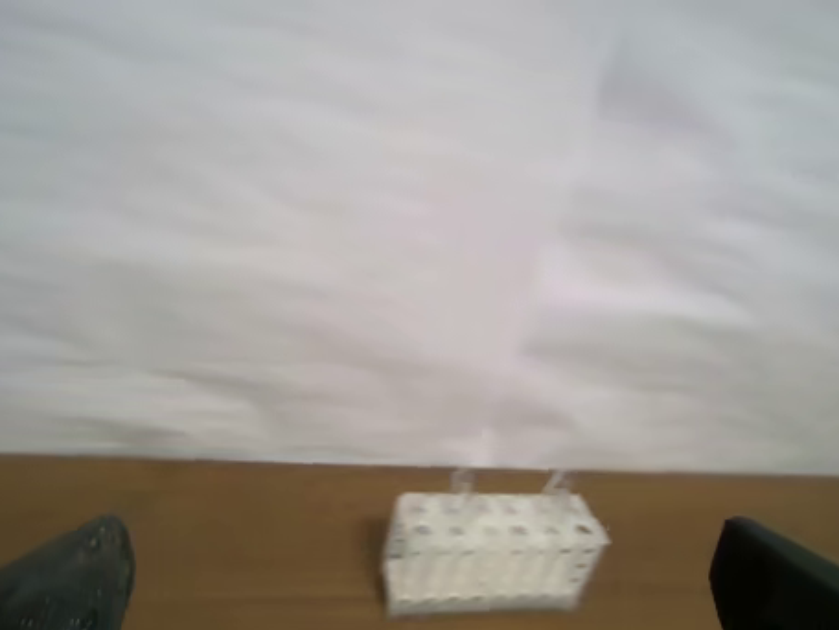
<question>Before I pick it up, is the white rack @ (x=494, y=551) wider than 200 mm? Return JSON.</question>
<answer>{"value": false}</answer>
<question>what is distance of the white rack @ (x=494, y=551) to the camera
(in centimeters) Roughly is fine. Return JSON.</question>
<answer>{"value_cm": 49}</answer>
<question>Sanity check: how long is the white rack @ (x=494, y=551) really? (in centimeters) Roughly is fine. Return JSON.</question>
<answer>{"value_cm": 19}</answer>
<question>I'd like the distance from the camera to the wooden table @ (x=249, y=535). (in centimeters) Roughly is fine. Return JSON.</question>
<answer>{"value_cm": 56}</answer>
